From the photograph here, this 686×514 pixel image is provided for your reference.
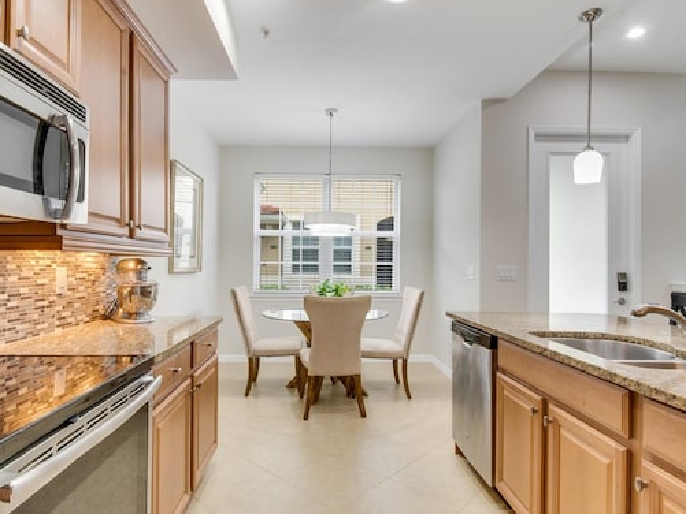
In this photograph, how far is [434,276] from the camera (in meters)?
4.97

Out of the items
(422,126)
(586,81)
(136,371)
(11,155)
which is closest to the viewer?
(11,155)

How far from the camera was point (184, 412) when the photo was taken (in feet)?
5.84

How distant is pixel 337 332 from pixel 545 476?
1688mm

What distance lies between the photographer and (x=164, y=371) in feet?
5.13

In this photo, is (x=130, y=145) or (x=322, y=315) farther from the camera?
(x=322, y=315)

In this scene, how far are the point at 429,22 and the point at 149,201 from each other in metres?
1.88

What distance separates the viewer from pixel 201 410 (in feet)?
6.69

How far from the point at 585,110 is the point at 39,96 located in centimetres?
392

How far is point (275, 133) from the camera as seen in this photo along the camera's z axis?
447 cm

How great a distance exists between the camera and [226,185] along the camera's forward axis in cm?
491

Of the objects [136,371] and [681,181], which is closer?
[136,371]

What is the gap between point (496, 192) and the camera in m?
3.61

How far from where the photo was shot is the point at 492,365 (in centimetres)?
211

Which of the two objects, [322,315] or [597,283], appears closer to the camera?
[322,315]

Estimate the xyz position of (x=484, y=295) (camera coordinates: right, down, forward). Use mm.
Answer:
(1214, 337, 3619)

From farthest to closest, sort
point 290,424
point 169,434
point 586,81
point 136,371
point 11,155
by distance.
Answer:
point 586,81
point 290,424
point 169,434
point 136,371
point 11,155

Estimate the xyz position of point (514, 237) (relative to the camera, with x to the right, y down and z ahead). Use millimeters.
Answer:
(1472, -172, 3622)

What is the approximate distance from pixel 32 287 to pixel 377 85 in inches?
107

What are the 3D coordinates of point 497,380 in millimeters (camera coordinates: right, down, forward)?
(760, 612, 2069)

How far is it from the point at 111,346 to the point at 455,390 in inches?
77.1

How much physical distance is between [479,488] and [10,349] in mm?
2289

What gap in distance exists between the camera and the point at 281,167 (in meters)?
4.99
